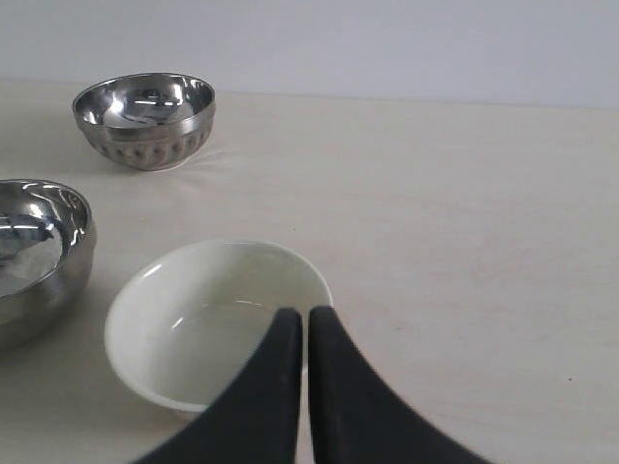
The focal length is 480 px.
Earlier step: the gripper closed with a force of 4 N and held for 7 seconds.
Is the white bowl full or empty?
The white bowl looks empty.
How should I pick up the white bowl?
Grip it gently by the rim, with one finger inside and one outside.
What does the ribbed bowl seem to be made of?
Shiny metal, likely steel
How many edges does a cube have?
Twelve edges
Estimate the distance between the camera and the spot at pixel 223,114.
24.2 inches
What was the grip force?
The grip force was 4 N.
